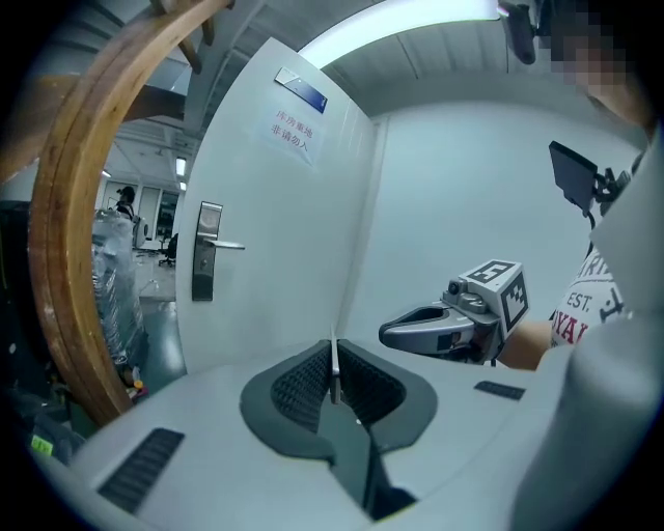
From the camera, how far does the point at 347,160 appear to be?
2.622 ft

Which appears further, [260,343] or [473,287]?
[260,343]

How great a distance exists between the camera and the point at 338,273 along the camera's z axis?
947 millimetres

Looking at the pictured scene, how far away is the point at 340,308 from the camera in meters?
1.036

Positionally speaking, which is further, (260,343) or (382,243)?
(382,243)

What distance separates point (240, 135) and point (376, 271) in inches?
36.53

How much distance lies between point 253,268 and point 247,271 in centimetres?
2.7

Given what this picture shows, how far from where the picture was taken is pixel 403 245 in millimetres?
828

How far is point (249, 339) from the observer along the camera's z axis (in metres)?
0.619

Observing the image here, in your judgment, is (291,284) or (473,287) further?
(291,284)

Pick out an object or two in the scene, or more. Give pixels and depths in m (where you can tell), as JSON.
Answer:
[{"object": "door lock", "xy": [206, 263], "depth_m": 0.454}, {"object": "key", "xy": [335, 372]}]

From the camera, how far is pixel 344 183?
2.708 ft

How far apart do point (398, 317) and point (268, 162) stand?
26.34 inches

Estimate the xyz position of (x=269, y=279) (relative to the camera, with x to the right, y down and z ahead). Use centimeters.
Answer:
(-27.1, 6.0, 64.2)

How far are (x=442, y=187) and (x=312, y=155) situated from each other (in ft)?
2.264

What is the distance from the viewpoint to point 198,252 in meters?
0.427

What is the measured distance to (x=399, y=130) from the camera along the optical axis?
0.810 metres

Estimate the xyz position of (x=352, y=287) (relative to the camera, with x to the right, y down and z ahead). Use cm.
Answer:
(12.8, 14.7, 101.1)
